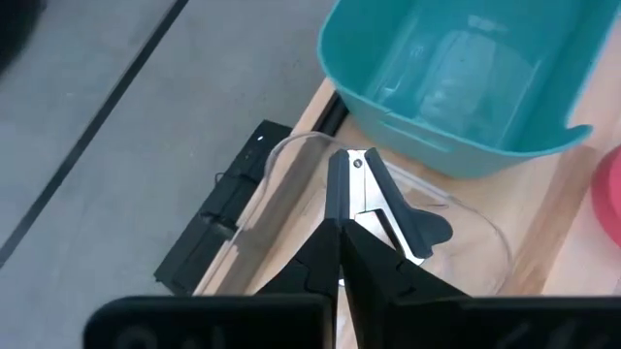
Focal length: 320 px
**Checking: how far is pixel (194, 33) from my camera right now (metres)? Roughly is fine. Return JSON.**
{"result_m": 1.6}

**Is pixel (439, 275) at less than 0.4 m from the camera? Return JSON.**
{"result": true}

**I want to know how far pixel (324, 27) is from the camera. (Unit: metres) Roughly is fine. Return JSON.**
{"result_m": 0.2}

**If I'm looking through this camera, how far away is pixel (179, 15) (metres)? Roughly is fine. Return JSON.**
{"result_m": 1.6}

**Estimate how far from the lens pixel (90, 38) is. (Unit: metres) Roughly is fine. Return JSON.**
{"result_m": 1.7}

